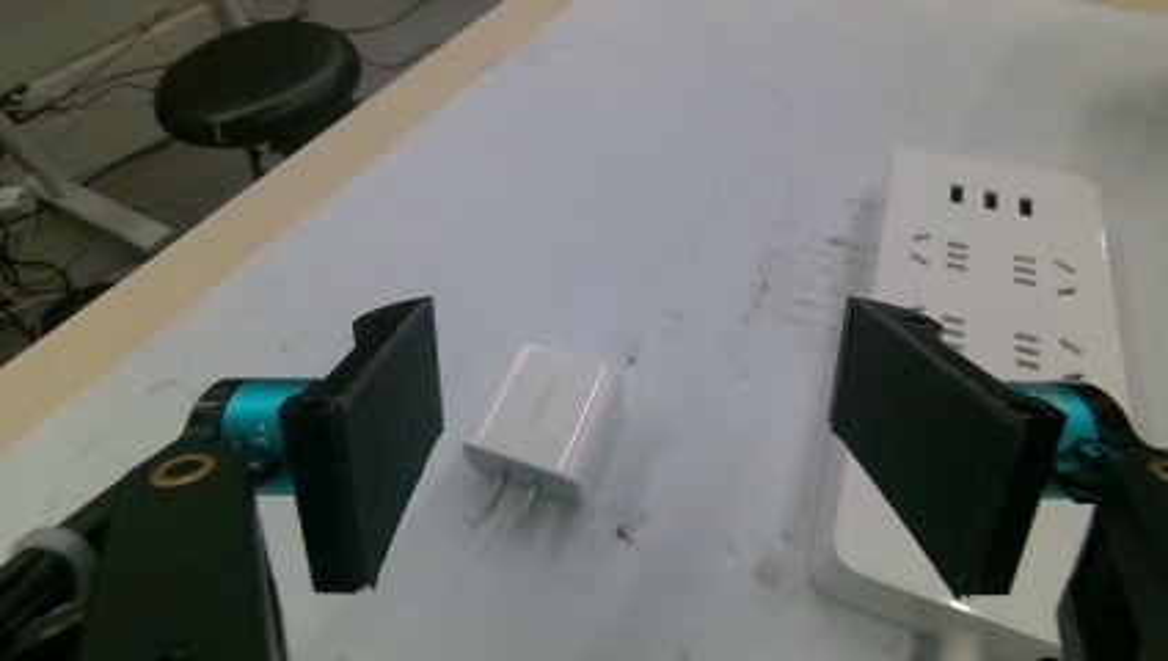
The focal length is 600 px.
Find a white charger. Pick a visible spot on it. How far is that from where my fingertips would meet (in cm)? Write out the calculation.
Where the fingertips would meet: at (635, 370), depth ≈ 11.4 cm
White charger: at (541, 442), depth ≈ 21.2 cm
Ahead = object depth − fingertip depth = 21.2 − 11.4 = 9.8 cm
Right of the fingertips ≈ -2.5 cm
Down from the fingertips ≈ 3.2 cm
Distance = √(ahead² + right² + down²) = √(9.8² + (-2.5)² + 3.2²) = 10.6 cm
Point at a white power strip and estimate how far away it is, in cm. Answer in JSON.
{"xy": [990, 252], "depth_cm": 24.7}
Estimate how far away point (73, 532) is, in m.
0.061
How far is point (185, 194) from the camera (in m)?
1.450
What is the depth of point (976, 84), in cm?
36.9
